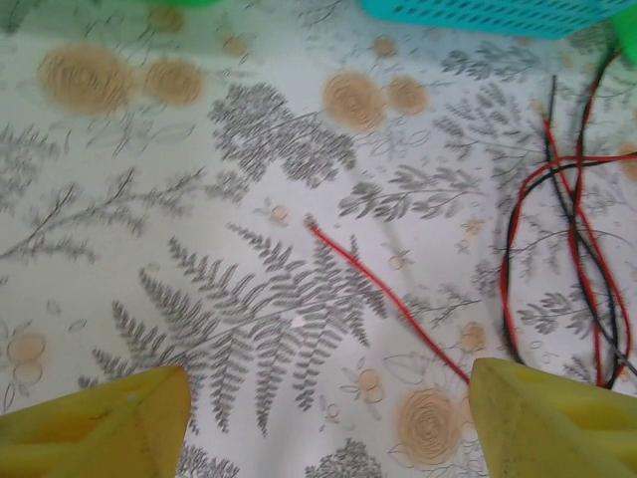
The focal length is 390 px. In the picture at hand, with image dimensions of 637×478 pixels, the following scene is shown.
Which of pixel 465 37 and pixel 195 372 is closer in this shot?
pixel 195 372

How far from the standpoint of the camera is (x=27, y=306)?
6.35 inches

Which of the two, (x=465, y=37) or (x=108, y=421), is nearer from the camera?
(x=108, y=421)

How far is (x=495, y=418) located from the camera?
0.267ft

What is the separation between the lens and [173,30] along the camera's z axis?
0.703 ft

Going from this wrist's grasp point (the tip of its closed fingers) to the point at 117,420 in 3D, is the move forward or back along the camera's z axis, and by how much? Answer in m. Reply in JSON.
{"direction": "back", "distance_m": 0.027}

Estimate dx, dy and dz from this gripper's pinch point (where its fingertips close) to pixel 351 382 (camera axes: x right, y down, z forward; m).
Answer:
(0.014, 0.039, 0.106)

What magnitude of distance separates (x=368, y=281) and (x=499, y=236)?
103 millimetres

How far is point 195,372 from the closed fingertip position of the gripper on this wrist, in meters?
0.10

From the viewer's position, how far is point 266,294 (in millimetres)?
196

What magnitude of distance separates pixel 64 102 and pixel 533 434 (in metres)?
0.23

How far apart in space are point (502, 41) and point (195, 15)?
23.6 cm

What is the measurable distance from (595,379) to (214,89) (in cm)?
30.1

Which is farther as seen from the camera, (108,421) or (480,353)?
(480,353)

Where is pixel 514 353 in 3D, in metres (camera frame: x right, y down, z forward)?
(0.117, 0.069, 0.234)

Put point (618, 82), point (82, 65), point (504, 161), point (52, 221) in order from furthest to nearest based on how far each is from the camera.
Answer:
point (618, 82) > point (504, 161) > point (82, 65) > point (52, 221)

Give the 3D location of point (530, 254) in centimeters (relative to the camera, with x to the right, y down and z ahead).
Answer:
(14.2, 1.0, 26.3)

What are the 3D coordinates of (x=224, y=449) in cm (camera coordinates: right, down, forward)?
(-4.4, 9.4, 17.2)

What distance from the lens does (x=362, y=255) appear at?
22.0 cm

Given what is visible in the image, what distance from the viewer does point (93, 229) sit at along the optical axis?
6.96 inches

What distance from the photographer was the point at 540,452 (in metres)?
0.07

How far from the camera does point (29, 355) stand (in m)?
0.16

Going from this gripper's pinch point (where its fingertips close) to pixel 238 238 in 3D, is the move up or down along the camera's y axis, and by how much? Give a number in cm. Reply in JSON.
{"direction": "up", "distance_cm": 3.5}

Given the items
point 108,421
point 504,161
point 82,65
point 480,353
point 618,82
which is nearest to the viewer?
point 108,421

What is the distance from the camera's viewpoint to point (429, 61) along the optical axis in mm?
275

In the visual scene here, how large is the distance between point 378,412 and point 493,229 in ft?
0.46

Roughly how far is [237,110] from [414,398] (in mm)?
186
